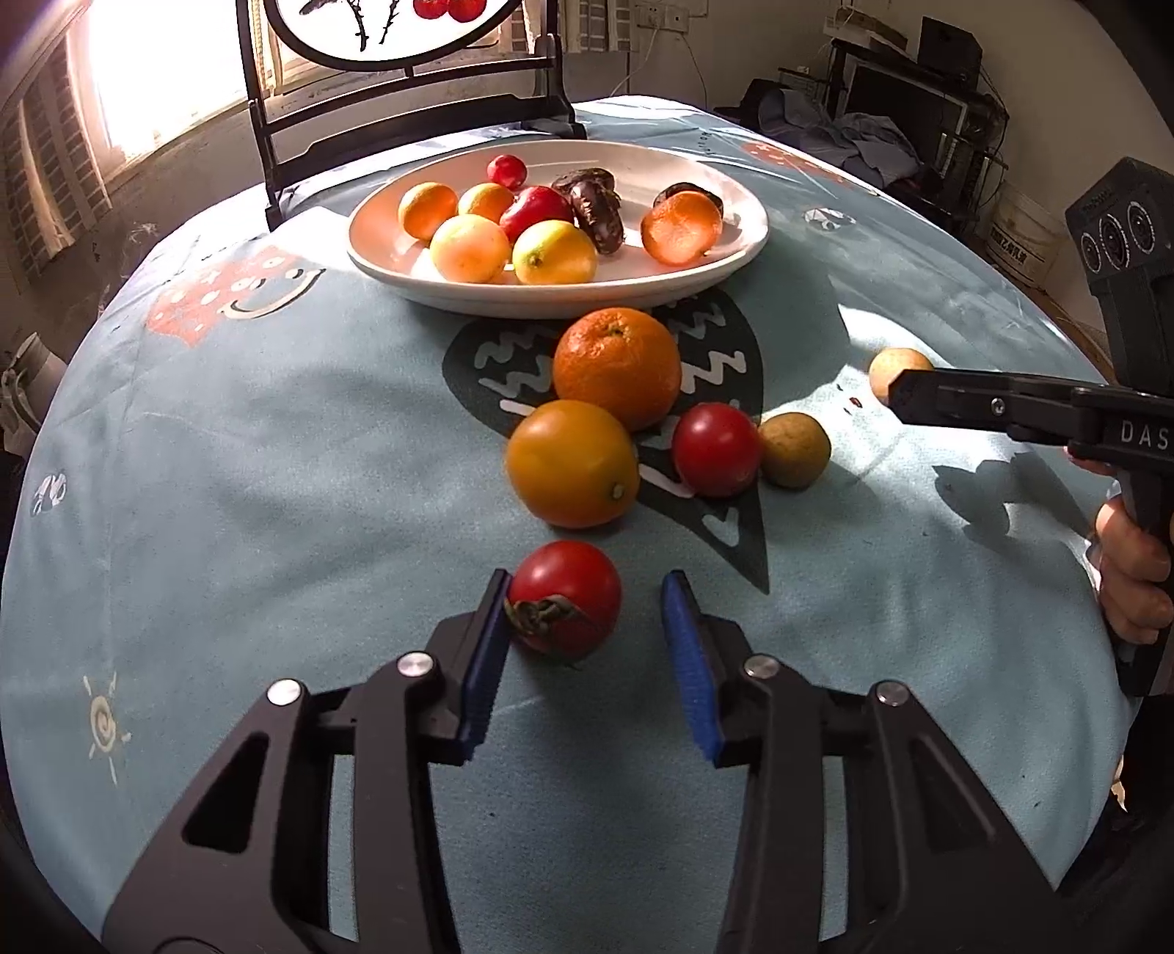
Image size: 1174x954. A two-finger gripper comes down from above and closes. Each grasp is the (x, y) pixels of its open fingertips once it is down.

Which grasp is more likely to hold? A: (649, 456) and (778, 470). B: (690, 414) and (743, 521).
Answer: B

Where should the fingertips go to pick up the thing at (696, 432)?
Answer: [[701, 396], [729, 549]]

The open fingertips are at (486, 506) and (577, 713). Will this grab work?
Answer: No

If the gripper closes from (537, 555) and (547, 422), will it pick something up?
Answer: Yes

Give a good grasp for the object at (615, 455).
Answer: [[476, 484], [667, 481]]

